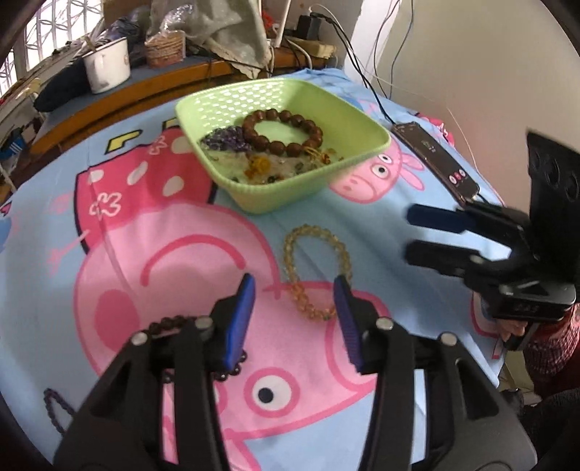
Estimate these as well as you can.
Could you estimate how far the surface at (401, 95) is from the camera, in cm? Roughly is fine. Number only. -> 46
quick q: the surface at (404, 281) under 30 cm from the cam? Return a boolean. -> True
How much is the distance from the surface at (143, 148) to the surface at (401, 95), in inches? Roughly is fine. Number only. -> 23
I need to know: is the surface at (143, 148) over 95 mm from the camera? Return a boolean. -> True
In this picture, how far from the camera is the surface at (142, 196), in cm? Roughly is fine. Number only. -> 17
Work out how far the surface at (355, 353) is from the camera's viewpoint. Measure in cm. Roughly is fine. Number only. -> 7
